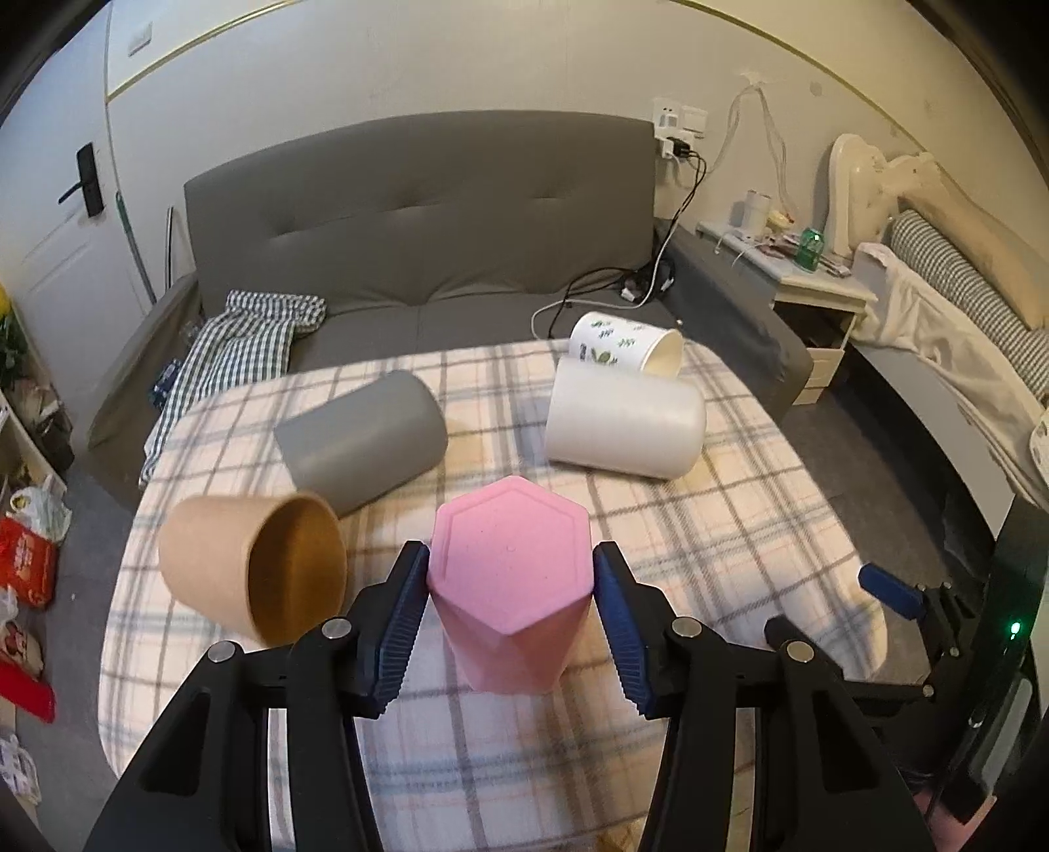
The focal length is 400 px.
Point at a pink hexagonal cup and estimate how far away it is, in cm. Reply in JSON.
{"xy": [509, 580], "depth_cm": 10.2}
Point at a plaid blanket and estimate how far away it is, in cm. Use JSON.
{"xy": [688, 557], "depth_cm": 23.6}
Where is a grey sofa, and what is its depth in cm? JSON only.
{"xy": [420, 217], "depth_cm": 76.9}
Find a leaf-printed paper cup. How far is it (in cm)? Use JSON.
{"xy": [625, 345], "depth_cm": 29.9}
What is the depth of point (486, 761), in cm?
15.5
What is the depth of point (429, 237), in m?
0.799
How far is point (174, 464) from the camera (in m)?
0.283
